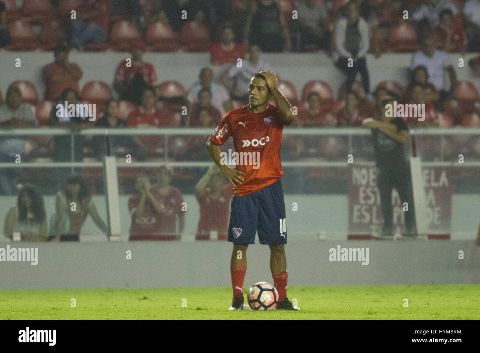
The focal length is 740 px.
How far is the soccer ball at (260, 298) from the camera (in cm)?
548.4
